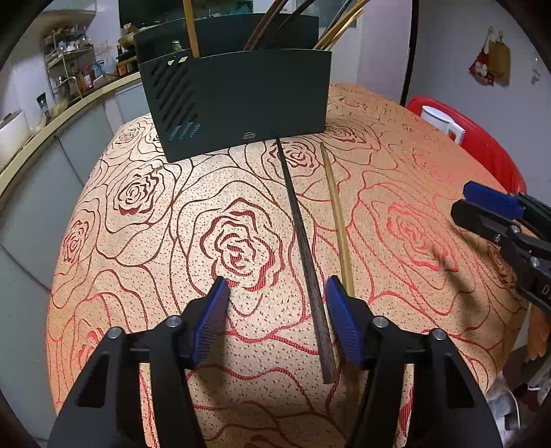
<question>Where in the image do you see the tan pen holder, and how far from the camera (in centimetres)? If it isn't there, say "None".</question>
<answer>None</answer>
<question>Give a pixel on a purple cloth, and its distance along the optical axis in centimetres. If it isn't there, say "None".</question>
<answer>None</answer>
